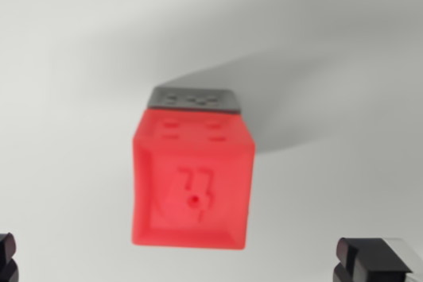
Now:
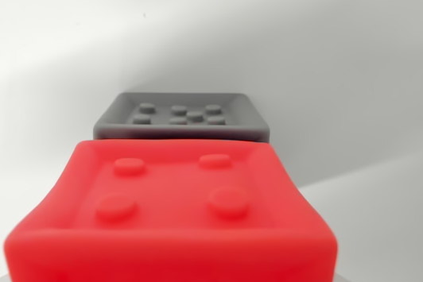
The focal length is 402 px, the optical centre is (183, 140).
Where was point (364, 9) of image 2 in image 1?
[305, 41]
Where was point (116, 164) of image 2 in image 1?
[164, 121]
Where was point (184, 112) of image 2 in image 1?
[194, 99]
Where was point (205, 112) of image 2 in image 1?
[207, 100]
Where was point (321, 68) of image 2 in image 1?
[278, 76]
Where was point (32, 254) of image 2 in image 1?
[137, 149]
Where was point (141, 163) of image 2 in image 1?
[176, 121]
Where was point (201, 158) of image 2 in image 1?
[205, 121]
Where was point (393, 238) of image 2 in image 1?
[324, 186]
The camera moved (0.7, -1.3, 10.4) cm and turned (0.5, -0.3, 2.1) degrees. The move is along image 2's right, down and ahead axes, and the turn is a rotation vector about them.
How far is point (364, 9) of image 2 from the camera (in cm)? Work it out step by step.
Same point in image 1: (305, 41)
Lens distortion: small
With the camera's turn undone = (305, 41) rotated by (-0.5, 0.3, -2.1) degrees = (303, 40)
Shift in x = 303 - 364 = -61 px
Pixels from centre = 303 - 183 = 120 px
Depth = (focal length * move right - pixels from centre * move ahead) / shift = (402 * 0.7 - 120 * 10.4) / (-61) = (281.4 - 1248) / (-61) = -966.6 / (-61) = 15.8 cm
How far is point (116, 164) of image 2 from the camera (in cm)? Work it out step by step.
Same point in image 1: (164, 121)
Lens distortion: small
With the camera's turn undone = (164, 121) rotated by (-0.5, 0.3, -2.1) degrees = (165, 125)
Shift in x = 165 - 116 = 49 px
Pixels from centre = 165 - 183 = -18 px
Depth = (focal length * move right - pixels from centre * move ahead) / shift = (402 * 0.7 - (-18) * 10.4) / 49 = (281.4 - (-187.2)) / 49 = 468.6 / 49 = 9.6 cm
